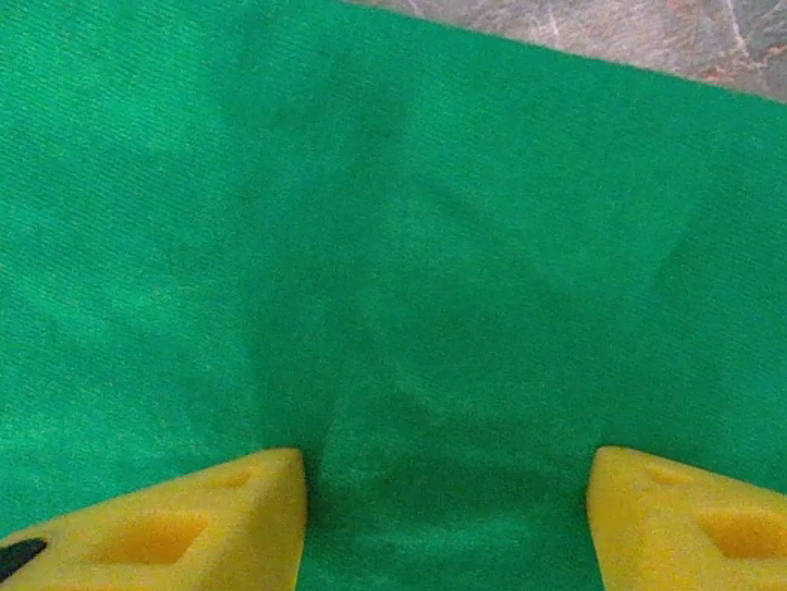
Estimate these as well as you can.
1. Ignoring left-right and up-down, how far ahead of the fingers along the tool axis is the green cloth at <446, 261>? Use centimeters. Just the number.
0.9
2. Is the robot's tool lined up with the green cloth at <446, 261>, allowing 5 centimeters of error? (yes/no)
yes
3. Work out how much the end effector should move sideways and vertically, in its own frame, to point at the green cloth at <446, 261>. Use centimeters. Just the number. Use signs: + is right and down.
(-0.1, -3.4)
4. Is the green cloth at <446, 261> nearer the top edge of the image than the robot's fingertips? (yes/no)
yes
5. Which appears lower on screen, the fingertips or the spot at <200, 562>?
the spot at <200, 562>
